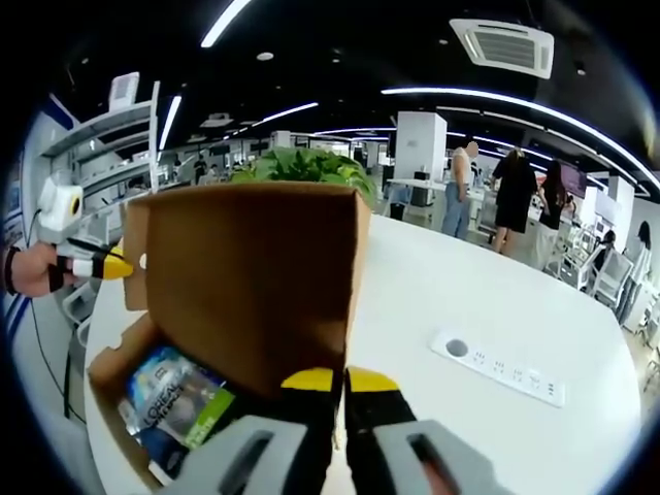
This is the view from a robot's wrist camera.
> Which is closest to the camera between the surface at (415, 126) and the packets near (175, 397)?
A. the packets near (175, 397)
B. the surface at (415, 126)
A
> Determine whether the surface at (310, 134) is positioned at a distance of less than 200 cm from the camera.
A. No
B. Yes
A
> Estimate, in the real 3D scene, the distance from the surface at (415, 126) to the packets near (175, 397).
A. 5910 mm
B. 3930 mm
A
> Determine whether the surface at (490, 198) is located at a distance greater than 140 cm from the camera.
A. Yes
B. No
A
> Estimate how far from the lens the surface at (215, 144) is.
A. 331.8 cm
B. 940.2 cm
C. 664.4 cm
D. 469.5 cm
D
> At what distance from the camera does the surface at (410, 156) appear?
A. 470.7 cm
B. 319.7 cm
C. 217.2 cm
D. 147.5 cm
A
